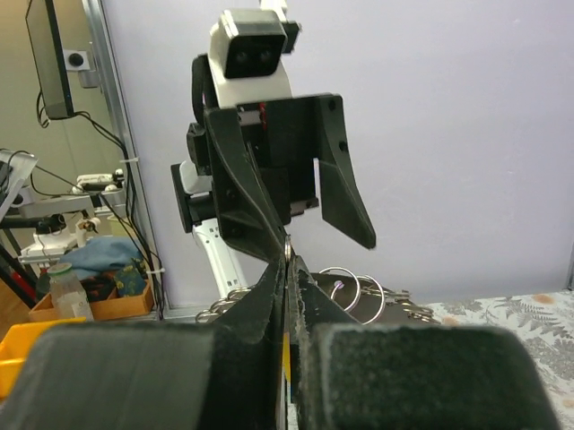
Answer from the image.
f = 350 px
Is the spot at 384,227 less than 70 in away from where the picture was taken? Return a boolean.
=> true
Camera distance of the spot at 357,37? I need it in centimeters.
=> 69.0 cm
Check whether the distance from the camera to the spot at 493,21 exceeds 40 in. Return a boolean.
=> false
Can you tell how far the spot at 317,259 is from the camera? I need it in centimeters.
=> 84.0 cm
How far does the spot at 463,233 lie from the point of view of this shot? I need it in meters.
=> 0.825 m
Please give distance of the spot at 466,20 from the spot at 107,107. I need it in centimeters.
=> 74.0 cm
